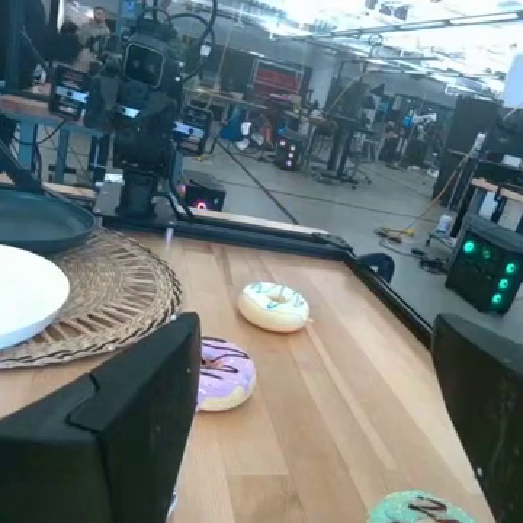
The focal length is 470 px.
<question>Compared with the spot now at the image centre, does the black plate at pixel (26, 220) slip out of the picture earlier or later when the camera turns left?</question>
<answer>later</answer>
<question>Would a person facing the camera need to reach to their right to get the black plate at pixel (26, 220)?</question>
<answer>yes</answer>
